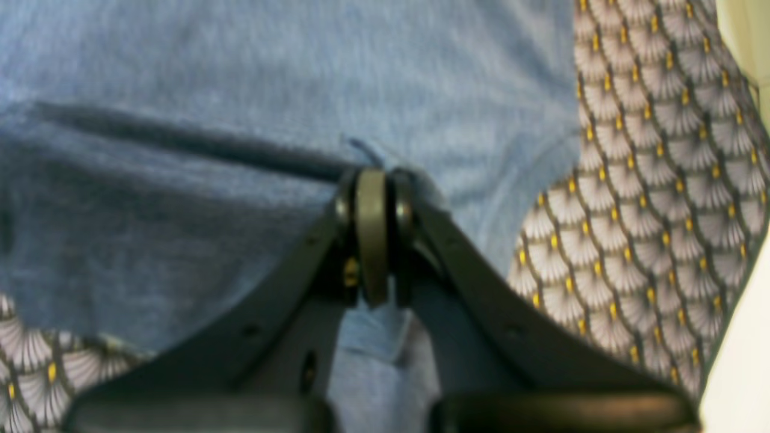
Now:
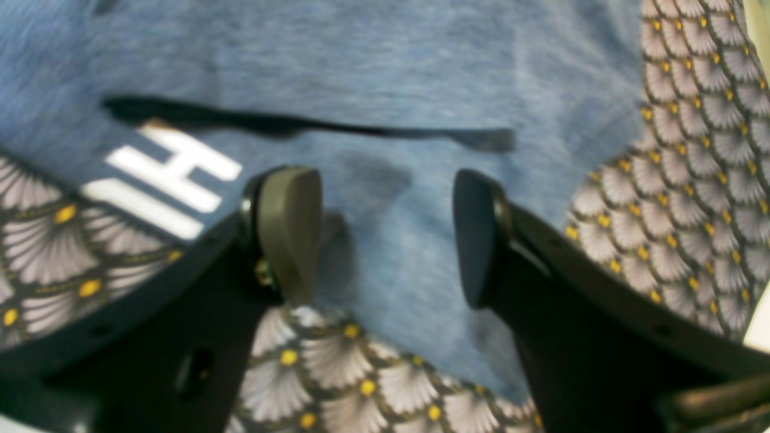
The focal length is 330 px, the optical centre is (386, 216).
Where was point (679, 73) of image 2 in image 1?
[623, 87]
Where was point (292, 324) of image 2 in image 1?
hidden
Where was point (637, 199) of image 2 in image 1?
[586, 216]
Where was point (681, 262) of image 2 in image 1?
[638, 270]
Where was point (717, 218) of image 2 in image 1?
[675, 223]
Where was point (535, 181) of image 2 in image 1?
[470, 218]
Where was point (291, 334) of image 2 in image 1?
hidden
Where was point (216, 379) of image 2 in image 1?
on the gripper
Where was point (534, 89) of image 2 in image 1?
[465, 134]
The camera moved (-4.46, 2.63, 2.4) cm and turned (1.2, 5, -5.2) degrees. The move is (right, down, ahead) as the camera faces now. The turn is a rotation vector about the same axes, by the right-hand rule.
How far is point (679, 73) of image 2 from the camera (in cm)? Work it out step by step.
Same point in image 1: (623, 87)
Lens distortion: small
Without the rotation = (623, 87) rotated by (-1.2, -5, 5.2) degrees = (590, 121)
Parallax in x = 590 - 679 = -89 px
Pixels from centre = 590 - 386 = 204 px
Depth = (focal length * move right - pixels from centre * move ahead) / parallax = (330 * (-4.46) - 204 * 2.4) / (-89) = (-1471.8 - 489.6) / (-89) = -1961.4 / (-89) = 22.0 cm
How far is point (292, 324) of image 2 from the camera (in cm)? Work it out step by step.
Same point in image 1: hidden, so can't triangulate
Depth ~ 13.6 cm
